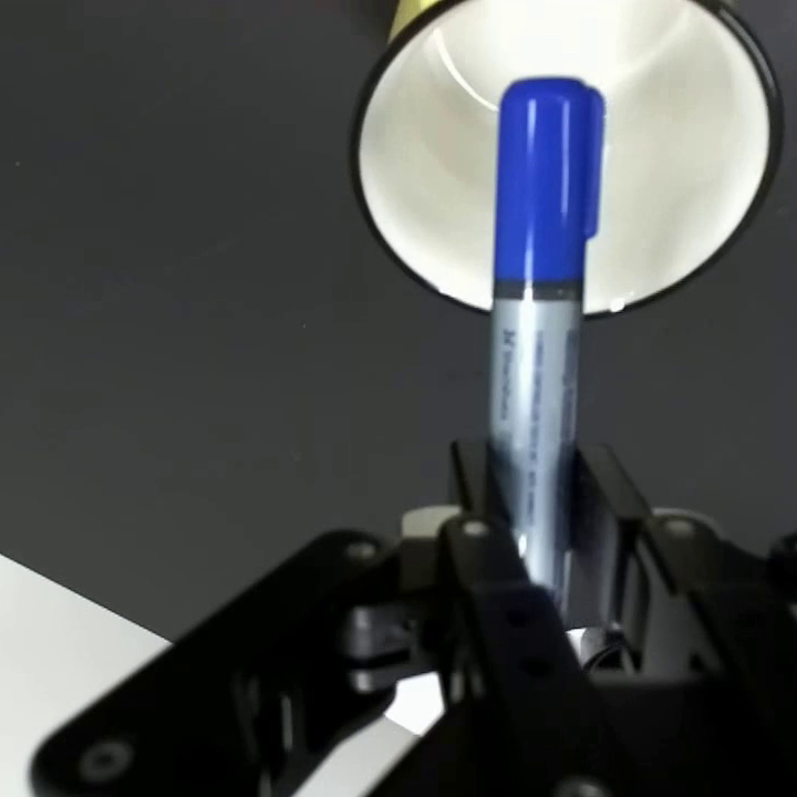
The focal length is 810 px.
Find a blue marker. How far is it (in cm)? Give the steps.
Location: (549, 109)
Edge pixels: (493, 334), (578, 338)
Span in pixels = sqrt((578 - 493)**2 + (338 - 334)**2) = 85 px
Real span ~ 1.6 cm
Distance = focal length * real span / span in pixels = 810 * 1.6 / 85 = 15.2 cm
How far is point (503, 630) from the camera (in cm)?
9.5
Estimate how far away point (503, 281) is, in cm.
15.3
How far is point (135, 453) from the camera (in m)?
0.468
